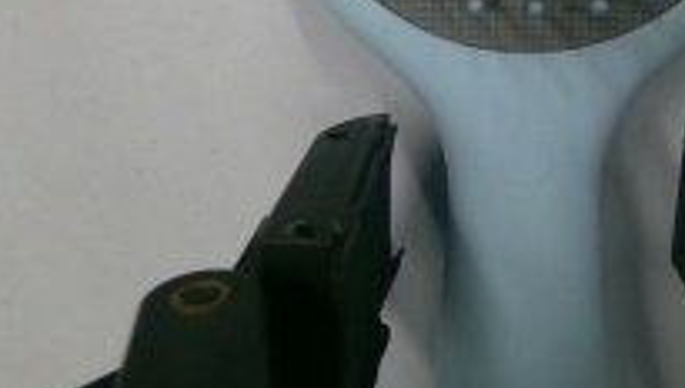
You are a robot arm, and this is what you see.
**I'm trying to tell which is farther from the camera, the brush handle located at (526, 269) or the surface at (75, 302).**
The surface at (75, 302), it's more distant.

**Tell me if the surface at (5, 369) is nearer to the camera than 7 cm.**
no

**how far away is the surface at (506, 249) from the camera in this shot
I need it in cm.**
That's 8.3 cm.

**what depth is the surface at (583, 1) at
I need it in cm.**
The depth is 8.0 cm.

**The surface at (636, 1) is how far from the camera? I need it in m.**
I'd estimate 0.079 m.

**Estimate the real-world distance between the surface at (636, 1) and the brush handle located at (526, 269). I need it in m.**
Looks like 0.034 m.

